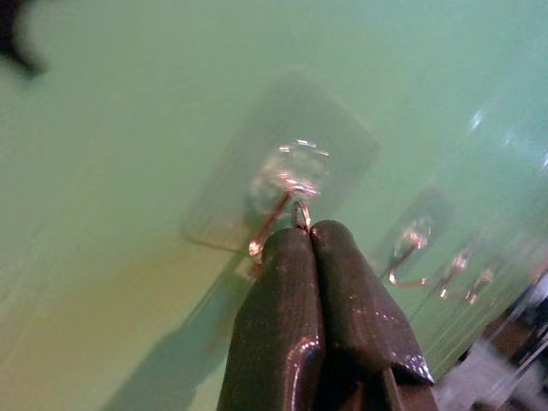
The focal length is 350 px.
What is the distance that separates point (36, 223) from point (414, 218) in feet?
0.55

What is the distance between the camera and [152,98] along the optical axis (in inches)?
3.19

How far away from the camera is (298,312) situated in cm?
6.1

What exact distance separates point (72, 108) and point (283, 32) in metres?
0.06

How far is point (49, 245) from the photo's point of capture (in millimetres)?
86

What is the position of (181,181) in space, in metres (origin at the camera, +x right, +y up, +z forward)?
(-0.027, 0.007, 0.097)

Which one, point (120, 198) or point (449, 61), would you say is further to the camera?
point (449, 61)

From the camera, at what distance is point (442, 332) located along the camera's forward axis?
380 mm

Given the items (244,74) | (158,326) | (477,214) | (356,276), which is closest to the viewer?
(356,276)

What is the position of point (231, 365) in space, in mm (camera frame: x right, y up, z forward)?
(-8, -28, 61)

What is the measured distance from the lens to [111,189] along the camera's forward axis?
3.44 inches

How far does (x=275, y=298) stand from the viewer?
0.06 meters

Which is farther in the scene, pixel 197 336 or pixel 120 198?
pixel 197 336

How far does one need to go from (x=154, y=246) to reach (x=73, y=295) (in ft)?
0.08

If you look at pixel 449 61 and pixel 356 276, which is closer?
pixel 356 276

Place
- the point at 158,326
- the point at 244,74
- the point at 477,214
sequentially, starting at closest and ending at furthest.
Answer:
the point at 244,74 < the point at 158,326 < the point at 477,214

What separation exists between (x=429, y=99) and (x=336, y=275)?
3.97 inches

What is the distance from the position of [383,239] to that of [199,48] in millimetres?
133

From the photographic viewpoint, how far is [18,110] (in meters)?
0.07

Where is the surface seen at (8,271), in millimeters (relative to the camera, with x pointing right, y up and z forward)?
(-66, -16, 85)

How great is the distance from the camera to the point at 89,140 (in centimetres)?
7.9

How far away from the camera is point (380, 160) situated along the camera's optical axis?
14.0 cm

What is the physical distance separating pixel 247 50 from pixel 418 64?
7.1cm
